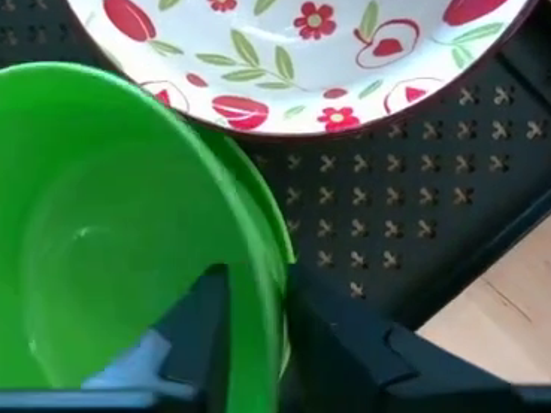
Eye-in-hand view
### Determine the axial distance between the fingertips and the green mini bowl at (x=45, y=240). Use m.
About 0.053 meters

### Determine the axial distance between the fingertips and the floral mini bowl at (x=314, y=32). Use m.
About 0.063 meters

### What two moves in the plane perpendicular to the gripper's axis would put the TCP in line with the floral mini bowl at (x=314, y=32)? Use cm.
1.8 centimeters to the right; 5.4 centimeters up

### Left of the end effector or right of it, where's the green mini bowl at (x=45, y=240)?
Left

